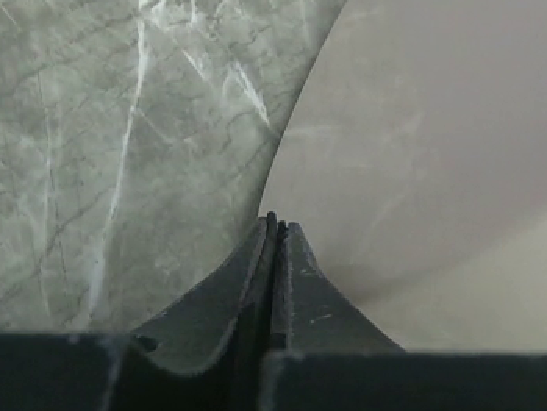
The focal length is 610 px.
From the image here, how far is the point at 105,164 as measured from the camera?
9.35 inches

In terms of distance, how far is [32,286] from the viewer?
0.698 ft

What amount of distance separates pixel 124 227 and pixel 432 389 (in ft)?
0.692

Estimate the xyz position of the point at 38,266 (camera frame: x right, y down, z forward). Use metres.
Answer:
(-0.081, 0.021, 0.216)

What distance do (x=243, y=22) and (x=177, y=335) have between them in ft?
0.765

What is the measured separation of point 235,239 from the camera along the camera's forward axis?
0.253 m

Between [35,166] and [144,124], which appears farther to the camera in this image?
[144,124]

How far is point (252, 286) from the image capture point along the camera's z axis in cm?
10.1

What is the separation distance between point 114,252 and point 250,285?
138 mm

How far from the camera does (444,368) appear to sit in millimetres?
33

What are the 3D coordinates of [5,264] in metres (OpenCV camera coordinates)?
(-0.090, 0.020, 0.211)

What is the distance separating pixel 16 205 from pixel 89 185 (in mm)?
27

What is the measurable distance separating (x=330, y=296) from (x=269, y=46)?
21.6 centimetres

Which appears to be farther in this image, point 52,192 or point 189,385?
point 52,192

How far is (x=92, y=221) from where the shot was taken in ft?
0.751

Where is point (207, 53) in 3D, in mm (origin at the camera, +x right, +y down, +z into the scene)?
(-30, -69, 274)

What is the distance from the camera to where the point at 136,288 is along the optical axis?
0.229 metres

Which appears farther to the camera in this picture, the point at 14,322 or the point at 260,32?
the point at 260,32

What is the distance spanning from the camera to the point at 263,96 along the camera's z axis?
28.2 cm

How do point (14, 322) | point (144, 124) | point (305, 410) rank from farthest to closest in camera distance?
point (144, 124) → point (14, 322) → point (305, 410)

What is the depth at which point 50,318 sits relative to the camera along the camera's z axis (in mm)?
213

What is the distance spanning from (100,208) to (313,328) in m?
0.165

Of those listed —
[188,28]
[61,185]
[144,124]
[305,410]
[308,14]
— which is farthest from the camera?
[308,14]
